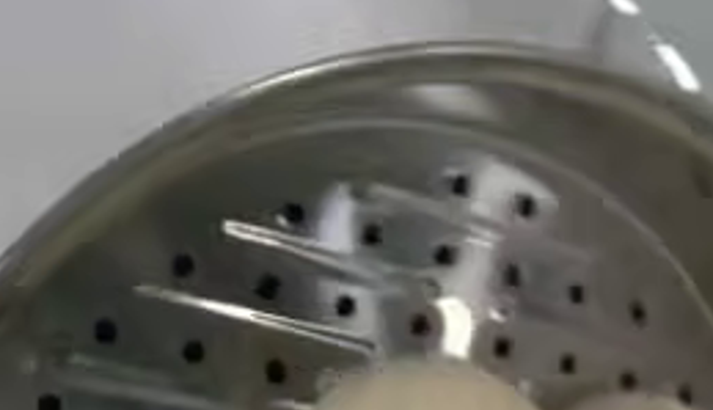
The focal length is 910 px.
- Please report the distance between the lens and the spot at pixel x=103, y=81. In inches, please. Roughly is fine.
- Estimated at 16 in.
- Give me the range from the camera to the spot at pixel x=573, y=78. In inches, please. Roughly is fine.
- I'd say 9 in.
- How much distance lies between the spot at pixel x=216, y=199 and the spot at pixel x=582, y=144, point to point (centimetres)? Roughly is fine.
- About 11 cm apart.
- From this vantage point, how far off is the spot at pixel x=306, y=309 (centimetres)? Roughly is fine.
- Roughly 27 cm.
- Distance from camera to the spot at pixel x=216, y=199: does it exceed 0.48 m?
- no
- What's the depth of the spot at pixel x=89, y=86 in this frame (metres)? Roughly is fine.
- It's 0.40 m away.
